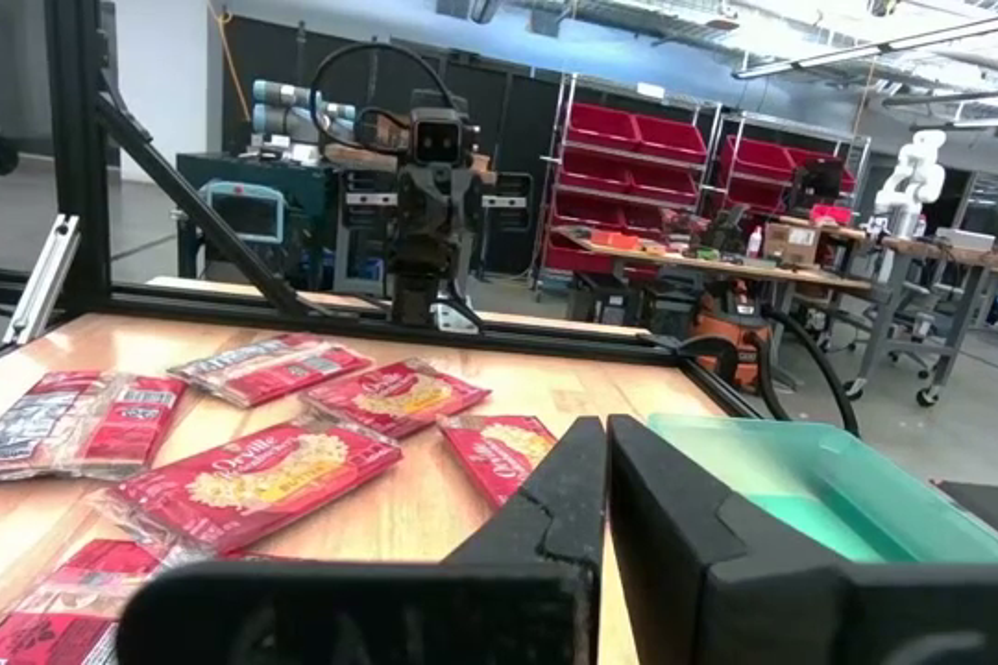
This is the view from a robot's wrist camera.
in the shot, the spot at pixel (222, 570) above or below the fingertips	below
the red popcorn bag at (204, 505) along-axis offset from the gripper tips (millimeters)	201
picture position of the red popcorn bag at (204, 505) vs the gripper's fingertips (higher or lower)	lower
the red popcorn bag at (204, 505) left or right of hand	left
